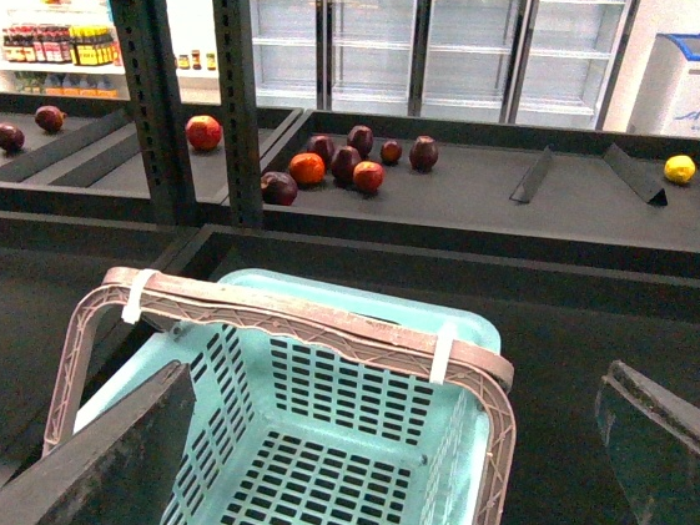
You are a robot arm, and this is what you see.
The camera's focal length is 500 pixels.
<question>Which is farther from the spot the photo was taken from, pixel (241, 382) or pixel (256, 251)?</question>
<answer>pixel (256, 251)</answer>
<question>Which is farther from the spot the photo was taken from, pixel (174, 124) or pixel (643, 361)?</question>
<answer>pixel (174, 124)</answer>
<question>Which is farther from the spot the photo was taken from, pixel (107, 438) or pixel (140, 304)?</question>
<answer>pixel (140, 304)</answer>
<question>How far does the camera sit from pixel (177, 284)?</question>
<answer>about 328 millimetres</answer>
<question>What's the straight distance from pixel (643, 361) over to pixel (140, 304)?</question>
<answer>about 687 millimetres</answer>
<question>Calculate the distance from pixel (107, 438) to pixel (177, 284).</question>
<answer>about 265 millimetres</answer>
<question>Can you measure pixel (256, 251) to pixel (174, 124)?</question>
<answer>about 263 millimetres</answer>
